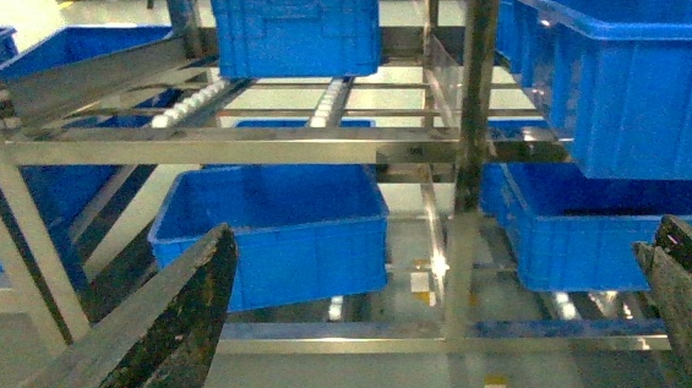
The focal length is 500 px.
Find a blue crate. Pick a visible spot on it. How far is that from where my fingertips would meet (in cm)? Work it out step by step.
Where the fingertips would meet: at (448, 241), depth ~ 10.0 cm
Blue crate: at (274, 33), depth ~ 95.1 cm
Forward = object depth - fingertip depth = 95.1 - 10.0 = 85.1 cm
Right of the fingertips ~ -26.0 cm
Down from the fingertips ~ -20.9 cm
Total distance = sqrt(forward**2 + right**2 + down**2) = sqrt(85.1**2 + (-26.0)**2 + (-20.9)**2) = 91.4 cm
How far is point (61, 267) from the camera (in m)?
0.785
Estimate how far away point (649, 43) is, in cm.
48.2
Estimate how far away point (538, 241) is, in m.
0.947
